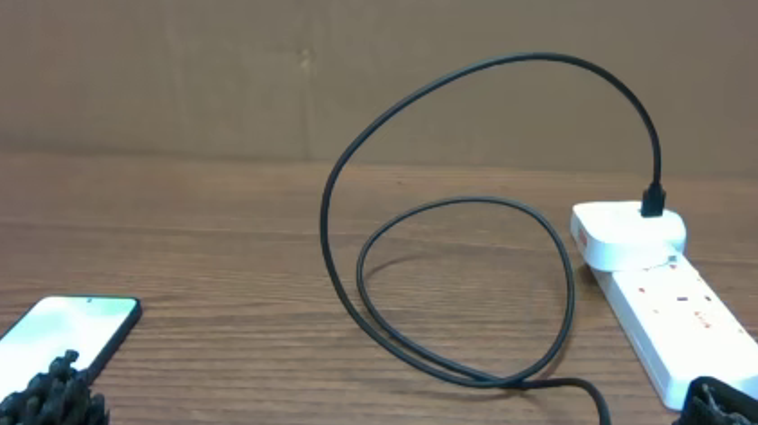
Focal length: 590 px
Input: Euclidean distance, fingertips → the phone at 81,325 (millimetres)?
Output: about 361 millimeters
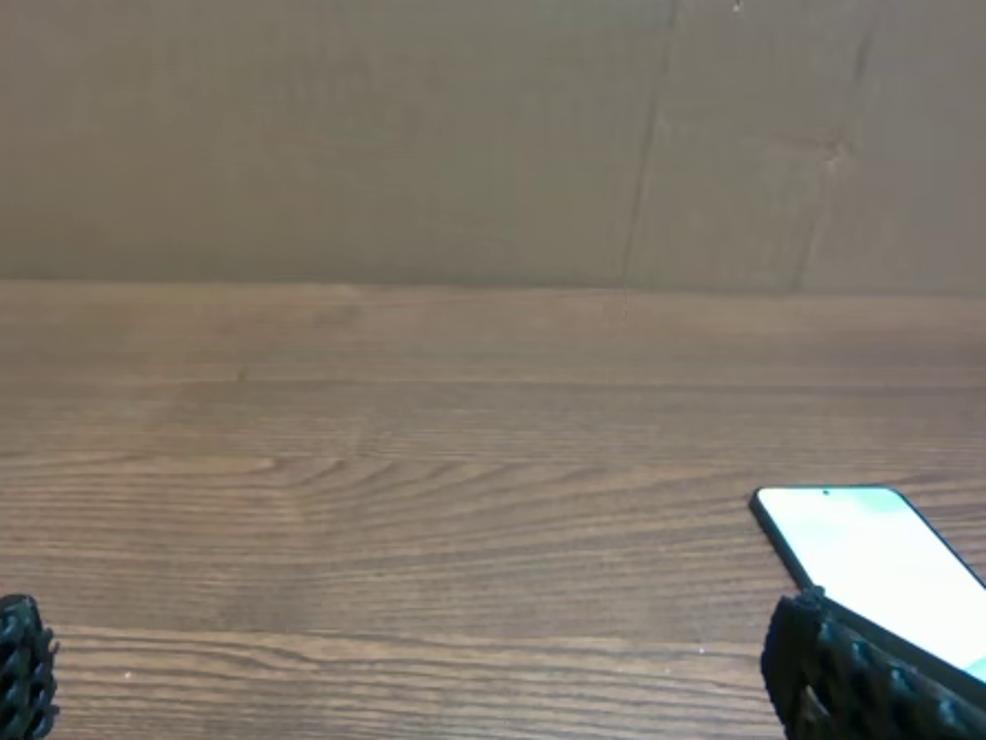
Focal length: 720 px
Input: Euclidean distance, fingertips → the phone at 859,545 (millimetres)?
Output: about 323 millimeters
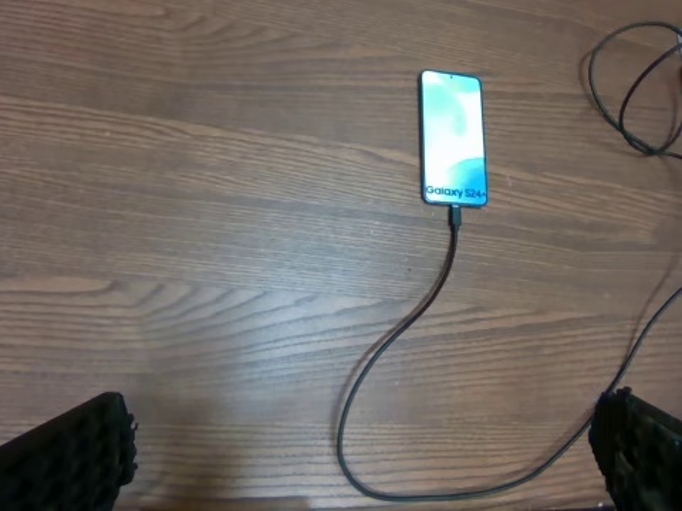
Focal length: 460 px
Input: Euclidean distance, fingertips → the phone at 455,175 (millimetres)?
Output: about 443 millimeters
